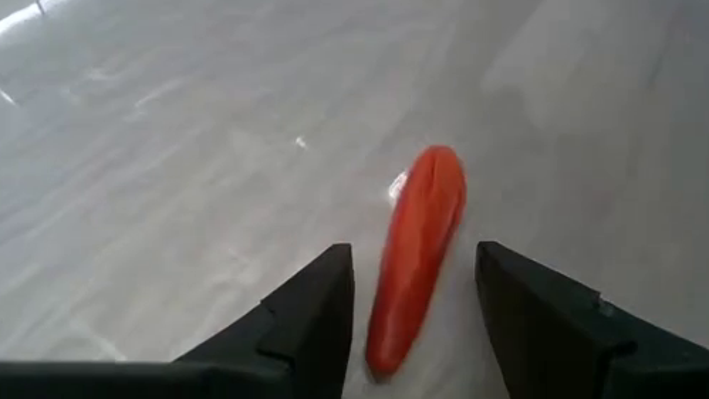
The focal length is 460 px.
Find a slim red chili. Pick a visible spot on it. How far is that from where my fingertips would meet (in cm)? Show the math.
Where the fingertips would meet: at (411, 269), depth ≈ 11.0 cm
Slim red chili: at (417, 259), depth ≈ 10.7 cm
Ahead = object depth - fingertip depth = 10.7 - 11.0 = -0.3 cm
Right of the fingertips ≈ 0.1 cm
Down from the fingertips ≈ -0.3 cm
Straight-line distance = √(ahead² + right² + down²) = √((-0.3)² + 0.1² + (-0.3)²) = 0.4 cm
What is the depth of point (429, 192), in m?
0.12
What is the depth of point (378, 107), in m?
0.14
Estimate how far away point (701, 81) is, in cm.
15.7
